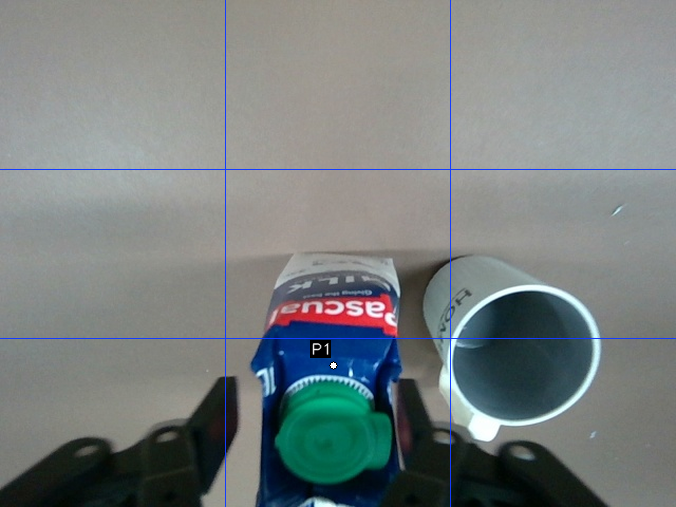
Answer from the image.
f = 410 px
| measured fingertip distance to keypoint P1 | 1.8in |
